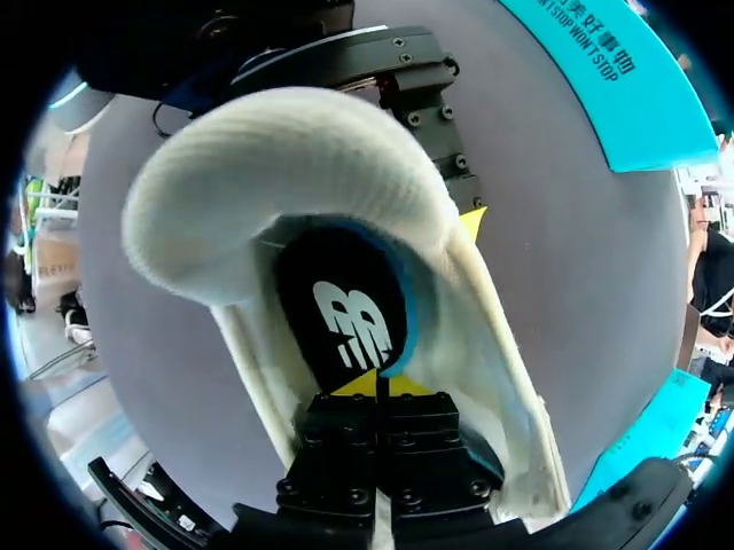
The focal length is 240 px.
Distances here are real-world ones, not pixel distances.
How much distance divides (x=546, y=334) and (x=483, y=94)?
0.183 meters

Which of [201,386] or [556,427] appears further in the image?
[556,427]

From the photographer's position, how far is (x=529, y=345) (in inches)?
5.80

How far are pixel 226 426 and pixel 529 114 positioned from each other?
13.91 inches

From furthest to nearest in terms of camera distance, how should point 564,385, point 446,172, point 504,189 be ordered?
point 564,385 > point 504,189 > point 446,172

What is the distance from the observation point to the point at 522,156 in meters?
0.132

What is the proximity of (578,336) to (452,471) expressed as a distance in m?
0.174

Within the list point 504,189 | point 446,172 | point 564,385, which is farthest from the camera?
point 564,385

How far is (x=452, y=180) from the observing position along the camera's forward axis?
7.8 cm

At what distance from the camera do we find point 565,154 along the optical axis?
13.2 centimetres

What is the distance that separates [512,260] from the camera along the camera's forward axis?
13.9 centimetres

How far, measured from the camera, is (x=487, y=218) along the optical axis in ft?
0.445

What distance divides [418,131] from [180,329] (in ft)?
0.657

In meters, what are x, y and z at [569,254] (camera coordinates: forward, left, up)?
(0.141, -0.139, 0.020)

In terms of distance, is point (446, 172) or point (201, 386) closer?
point (446, 172)

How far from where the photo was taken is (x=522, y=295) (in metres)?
0.143

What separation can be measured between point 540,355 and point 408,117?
0.177 m

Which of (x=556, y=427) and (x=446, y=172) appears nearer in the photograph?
(x=446, y=172)

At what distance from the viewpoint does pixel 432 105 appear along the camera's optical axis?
70mm

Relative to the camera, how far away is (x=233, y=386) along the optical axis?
141 millimetres

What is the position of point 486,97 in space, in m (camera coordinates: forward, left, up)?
(0.125, -0.075, 0.134)

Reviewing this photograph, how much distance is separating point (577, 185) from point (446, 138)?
14.7cm

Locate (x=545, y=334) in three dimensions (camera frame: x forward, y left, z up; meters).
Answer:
(0.147, -0.120, -0.039)
